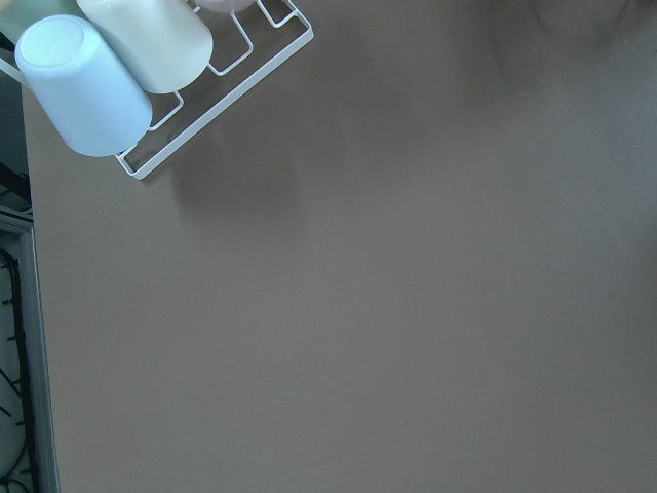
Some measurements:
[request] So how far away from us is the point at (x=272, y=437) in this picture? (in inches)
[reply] ~16.1 in
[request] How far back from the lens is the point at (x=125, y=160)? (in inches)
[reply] ~18.5 in
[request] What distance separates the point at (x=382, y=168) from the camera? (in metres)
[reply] ~0.431 m
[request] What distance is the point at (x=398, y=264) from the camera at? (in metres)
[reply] ~0.415 m
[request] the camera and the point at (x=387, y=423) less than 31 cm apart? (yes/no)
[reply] no
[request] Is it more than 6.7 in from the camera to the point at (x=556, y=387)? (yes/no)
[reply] yes
